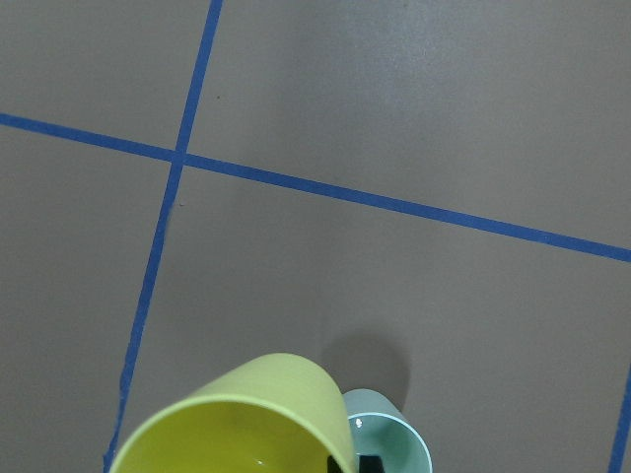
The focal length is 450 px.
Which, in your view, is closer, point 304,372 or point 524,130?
point 304,372

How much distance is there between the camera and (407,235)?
37.5 centimetres

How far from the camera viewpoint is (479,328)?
0.371 meters

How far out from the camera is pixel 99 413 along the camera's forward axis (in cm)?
38.1

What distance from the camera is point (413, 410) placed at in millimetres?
372

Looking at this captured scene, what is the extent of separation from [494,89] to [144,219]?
311mm

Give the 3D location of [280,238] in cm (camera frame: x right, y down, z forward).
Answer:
(-2.9, 0.3, 37.8)

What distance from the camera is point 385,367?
37.3cm

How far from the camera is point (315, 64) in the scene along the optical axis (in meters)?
0.381

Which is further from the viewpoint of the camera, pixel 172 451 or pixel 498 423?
pixel 498 423

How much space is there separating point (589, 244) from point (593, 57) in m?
0.154

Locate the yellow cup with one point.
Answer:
(238,424)

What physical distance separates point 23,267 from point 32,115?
0.427ft

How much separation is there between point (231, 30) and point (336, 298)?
24.2 cm

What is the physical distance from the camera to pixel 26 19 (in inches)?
15.38

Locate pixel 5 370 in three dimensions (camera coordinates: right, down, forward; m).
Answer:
(-0.264, 0.115, 0.385)

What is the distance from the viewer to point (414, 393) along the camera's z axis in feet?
1.221
